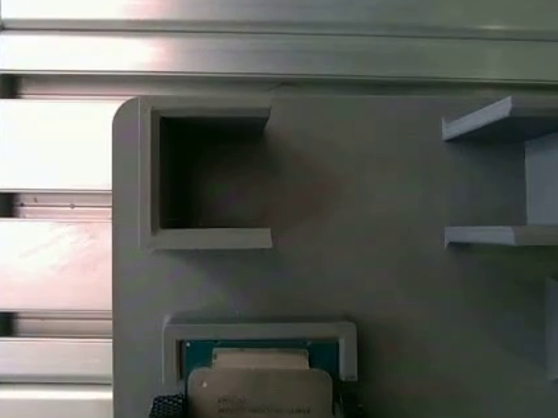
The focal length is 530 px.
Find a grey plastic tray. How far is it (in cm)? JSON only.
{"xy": [355, 183], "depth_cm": 17.0}
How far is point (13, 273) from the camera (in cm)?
17.5
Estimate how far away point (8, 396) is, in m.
0.17
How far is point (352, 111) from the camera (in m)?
0.17
